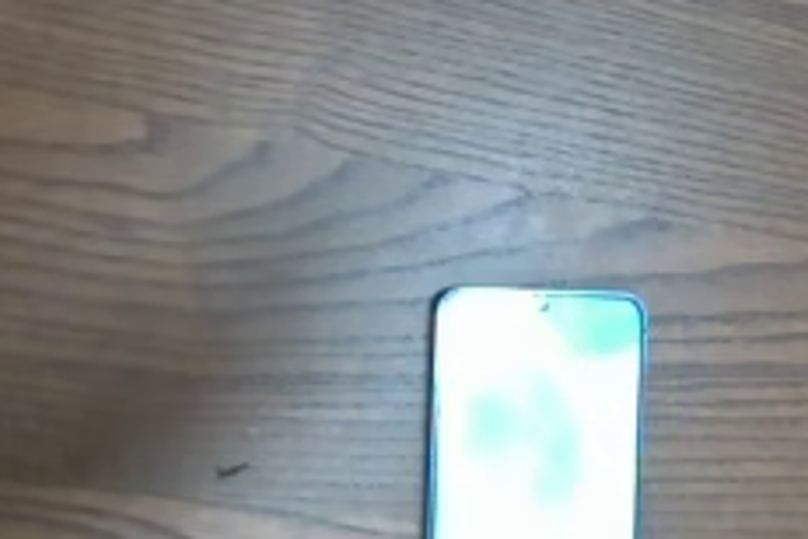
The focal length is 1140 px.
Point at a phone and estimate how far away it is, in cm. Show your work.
Pixel: (536, 351)
Edge pixels: (429, 518), (639, 525)
Apparent size = sqrt((639 - 429)^2 + (525 - 518)^2) = 210 px
Actual size ≈ 7.4 cm
Depth = focal length * actual size / apparent size = 1140 * 7.4 / 210 = 40.2 cm
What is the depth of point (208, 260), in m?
0.375
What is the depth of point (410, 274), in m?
0.392
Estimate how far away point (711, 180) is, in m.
0.423
